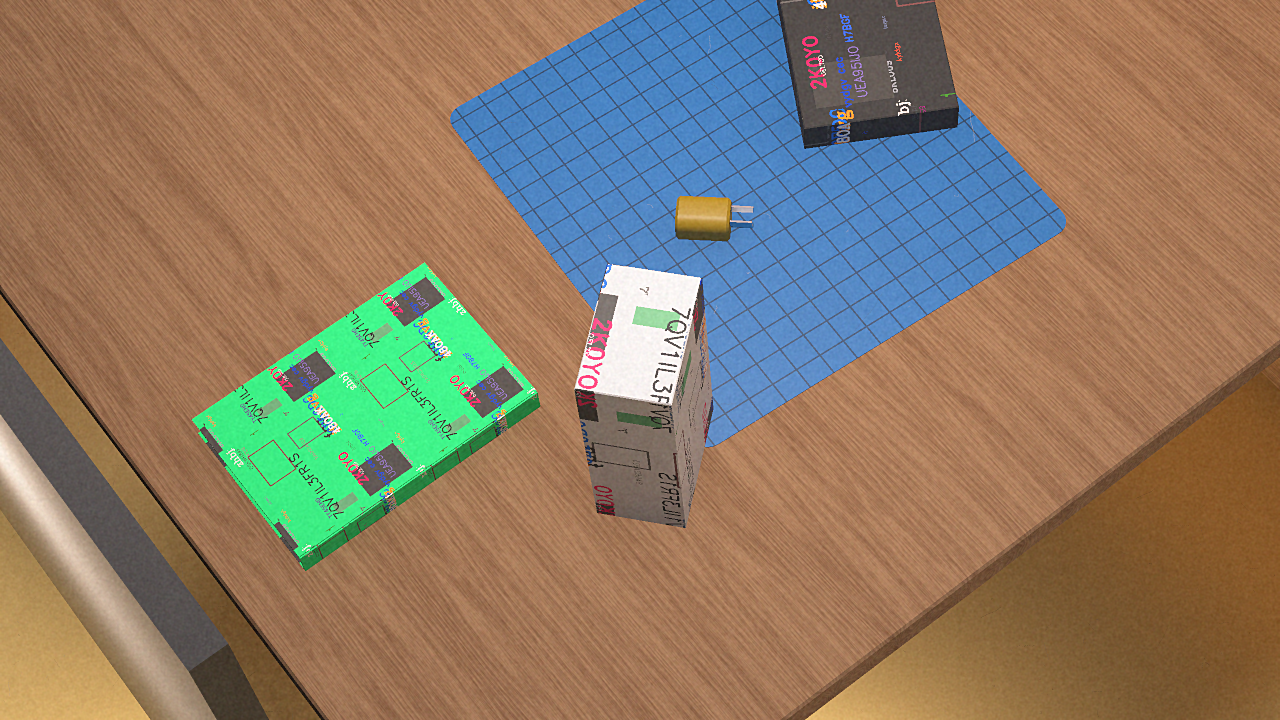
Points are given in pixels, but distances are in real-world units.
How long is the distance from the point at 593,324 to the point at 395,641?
0.270 m

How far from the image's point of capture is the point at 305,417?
176.1 centimetres

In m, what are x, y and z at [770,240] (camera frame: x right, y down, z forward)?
(0.095, -0.087, 1.831)

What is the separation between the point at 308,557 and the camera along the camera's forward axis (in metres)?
1.715

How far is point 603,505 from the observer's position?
1.719m

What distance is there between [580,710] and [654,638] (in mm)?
70

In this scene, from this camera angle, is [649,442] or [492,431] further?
[492,431]

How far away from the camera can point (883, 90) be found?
6.088 ft

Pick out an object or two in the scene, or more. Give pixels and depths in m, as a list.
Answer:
- book [366, 415]: 1.758 m

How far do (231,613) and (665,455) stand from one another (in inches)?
36.26

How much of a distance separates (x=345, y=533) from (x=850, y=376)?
369mm

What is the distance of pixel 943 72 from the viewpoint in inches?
73.23

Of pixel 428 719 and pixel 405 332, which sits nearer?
pixel 428 719

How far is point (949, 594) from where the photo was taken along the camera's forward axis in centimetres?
168.8

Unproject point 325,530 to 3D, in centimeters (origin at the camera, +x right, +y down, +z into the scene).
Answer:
(-21.5, 11.6, 171.7)

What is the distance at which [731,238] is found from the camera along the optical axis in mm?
1834

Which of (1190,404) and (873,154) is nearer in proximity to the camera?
(1190,404)

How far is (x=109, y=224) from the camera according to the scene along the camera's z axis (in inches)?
73.91
